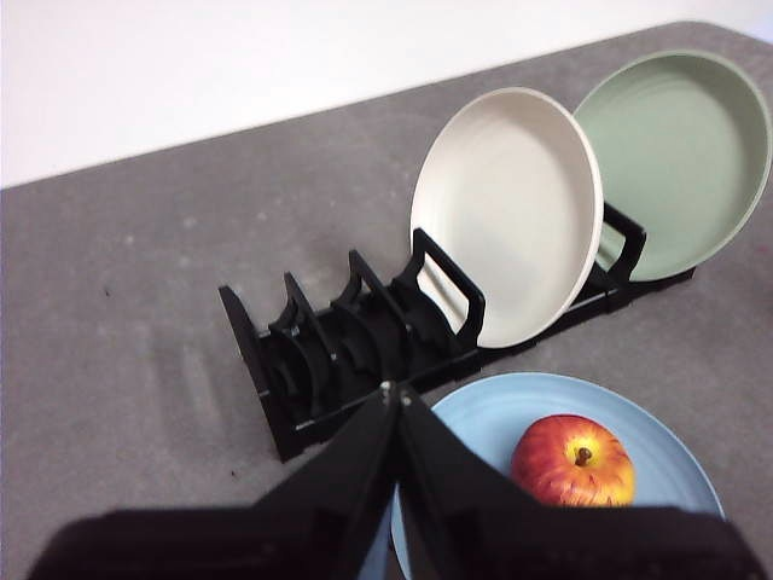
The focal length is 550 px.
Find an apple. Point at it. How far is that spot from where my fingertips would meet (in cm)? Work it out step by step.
Where the fingertips would meet: at (395, 401), depth ≈ 13.3 cm
Apple: at (570, 462), depth ≈ 31.7 cm
Ahead = object depth − fingertip depth = 31.7 − 13.3 = 18.4 cm
Right of the fingertips ≈ 10.1 cm
Down from the fingertips ≈ 7.2 cm
Straight-line distance = √(ahead² + right² + down²) = √(18.4² + 10.1² + 7.2²) = 22.2 cm
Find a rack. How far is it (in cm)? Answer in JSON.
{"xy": [309, 359], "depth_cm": 43.8}
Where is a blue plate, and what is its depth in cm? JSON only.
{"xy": [489, 411], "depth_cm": 40.2}
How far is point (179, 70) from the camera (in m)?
0.709
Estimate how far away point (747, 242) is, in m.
0.553
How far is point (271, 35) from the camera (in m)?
0.732
